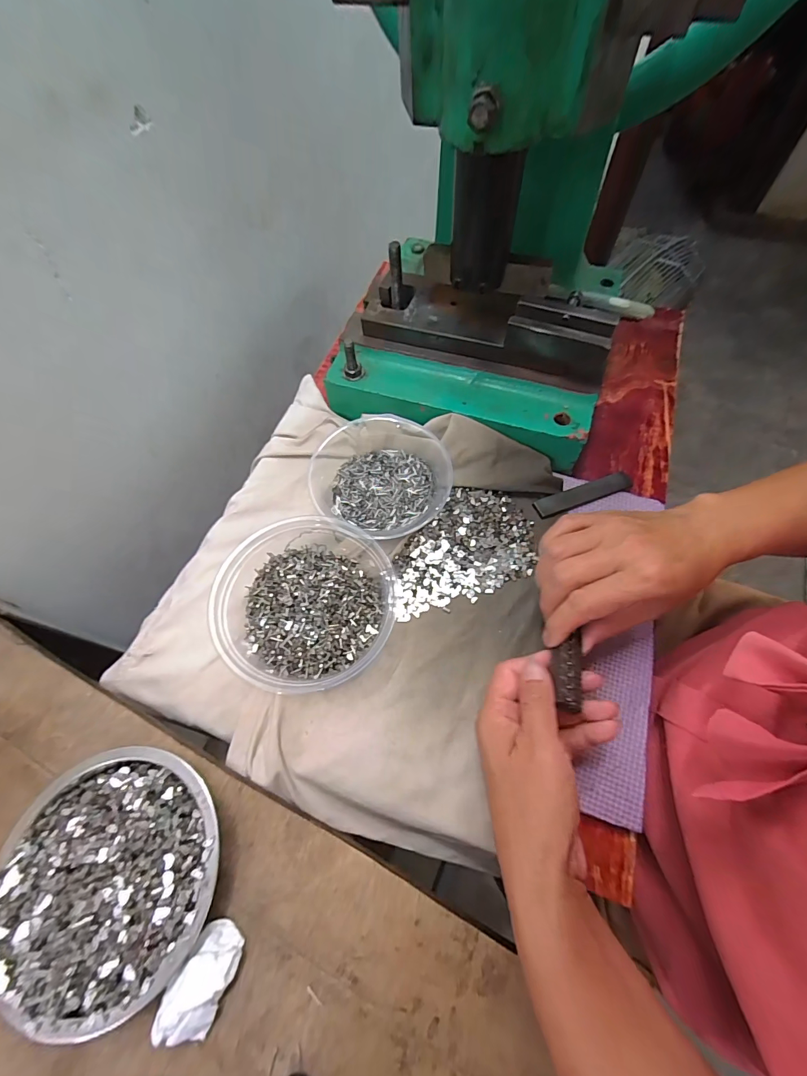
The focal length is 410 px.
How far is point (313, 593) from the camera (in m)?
0.292
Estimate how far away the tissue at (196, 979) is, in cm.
21.2
